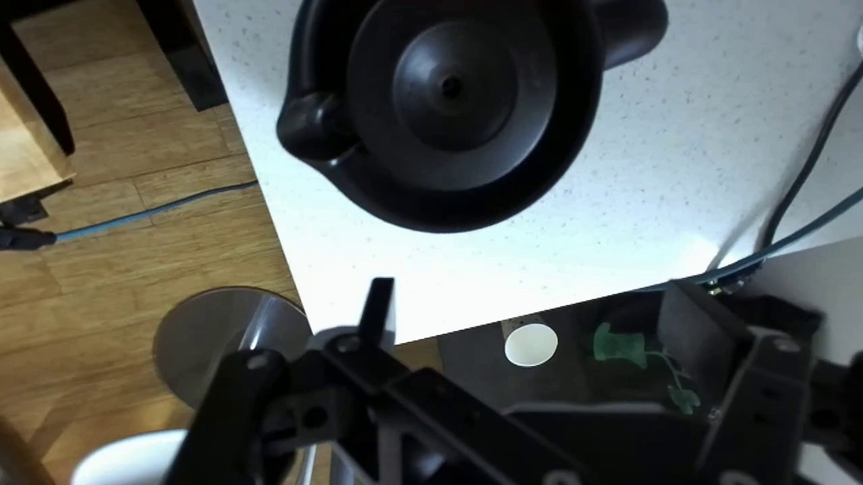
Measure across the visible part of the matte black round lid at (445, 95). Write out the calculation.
True size ~ 8.9 cm
Edges: (346, 95), (555, 95)
Apparent size = 555 - 346 = 209 px
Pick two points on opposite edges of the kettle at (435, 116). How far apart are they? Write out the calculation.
True size ~ 13.9 cm
Edges: (280, 116), (594, 116)
Apparent size = 594 - 280 = 314 px
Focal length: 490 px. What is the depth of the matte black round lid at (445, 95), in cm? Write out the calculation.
Depth = focal length * true size / apparent size = 490 * 8.9 / 209 = 20.9 cm
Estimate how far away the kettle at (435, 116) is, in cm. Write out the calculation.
Depth = focal length * true size / apparent size = 490 * 13.9 / 314 = 21.7 cm
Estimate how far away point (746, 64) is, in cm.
39.7
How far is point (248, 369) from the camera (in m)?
0.104
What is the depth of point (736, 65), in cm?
39.7
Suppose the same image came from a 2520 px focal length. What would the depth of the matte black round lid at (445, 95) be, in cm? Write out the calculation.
Depth = focal length * true size / apparent size = 2520 * 8.9 / 209 = 107.3 cm
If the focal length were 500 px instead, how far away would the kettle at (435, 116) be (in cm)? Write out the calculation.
Depth = focal length * true size / apparent size = 500 * 13.9 / 314 = 22.1 cm
